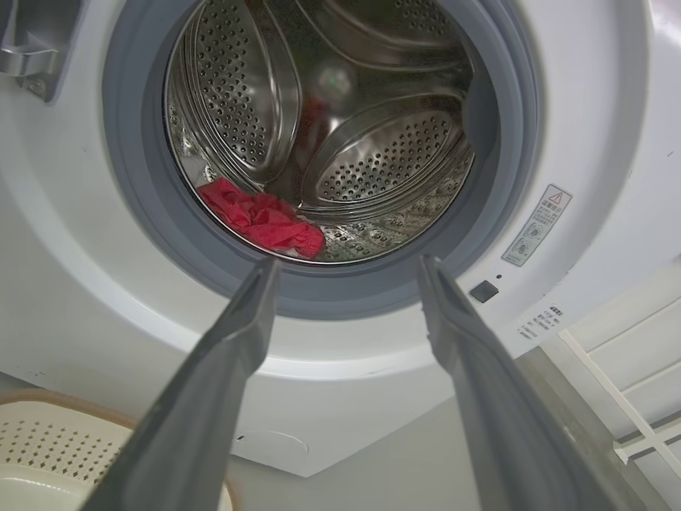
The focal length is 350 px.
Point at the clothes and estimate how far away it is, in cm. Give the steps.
Location: (258, 219)
Edge pixels: (203, 185), (321, 250)
Span in pixels = √((321 - 203)² + (250 - 185)²) = 135 px
Real span ≈ 17.4 cm
Distance from the camera = focal length · real span / span in pixels = 350 · 17.4 / 135 = 45.1 cm
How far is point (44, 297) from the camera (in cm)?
33.8
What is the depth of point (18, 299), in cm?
34.1
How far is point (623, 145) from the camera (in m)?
0.264
